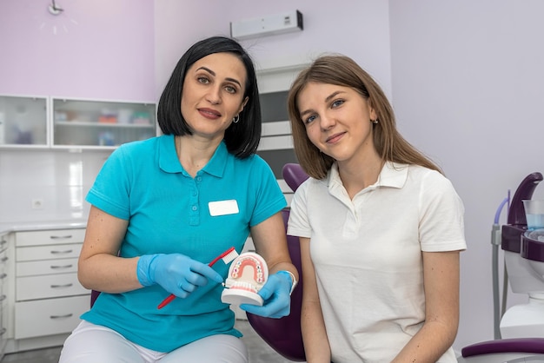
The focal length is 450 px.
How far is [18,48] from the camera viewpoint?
3.68m

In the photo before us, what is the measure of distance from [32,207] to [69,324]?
3.58 ft

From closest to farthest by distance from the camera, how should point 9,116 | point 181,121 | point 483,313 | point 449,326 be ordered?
point 449,326, point 181,121, point 483,313, point 9,116

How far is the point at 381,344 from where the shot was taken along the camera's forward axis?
1106 mm

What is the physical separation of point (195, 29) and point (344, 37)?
4.51 feet

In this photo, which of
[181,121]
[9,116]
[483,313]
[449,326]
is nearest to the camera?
[449,326]

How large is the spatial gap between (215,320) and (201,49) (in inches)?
31.0

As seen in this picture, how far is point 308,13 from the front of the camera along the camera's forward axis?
12.3ft

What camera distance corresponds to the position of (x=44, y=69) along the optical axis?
12.4 feet

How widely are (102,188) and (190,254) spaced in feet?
0.99

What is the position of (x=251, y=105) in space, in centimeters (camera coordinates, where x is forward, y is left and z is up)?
(147, 7, 25)

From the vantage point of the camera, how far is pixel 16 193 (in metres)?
3.70

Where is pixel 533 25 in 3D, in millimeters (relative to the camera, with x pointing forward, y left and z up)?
(2182, -1264, 755)

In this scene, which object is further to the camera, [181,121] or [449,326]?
[181,121]

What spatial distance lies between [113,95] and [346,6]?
7.03 feet

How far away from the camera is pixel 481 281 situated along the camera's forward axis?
254cm

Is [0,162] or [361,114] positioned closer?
[361,114]

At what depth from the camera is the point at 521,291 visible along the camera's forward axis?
56.4 inches

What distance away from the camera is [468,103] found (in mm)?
2605

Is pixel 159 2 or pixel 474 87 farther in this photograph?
pixel 159 2

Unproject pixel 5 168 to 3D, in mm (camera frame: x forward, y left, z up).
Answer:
(3668, 2167, 110)

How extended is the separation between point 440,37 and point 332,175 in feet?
6.46

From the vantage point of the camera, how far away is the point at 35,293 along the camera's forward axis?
3186 mm
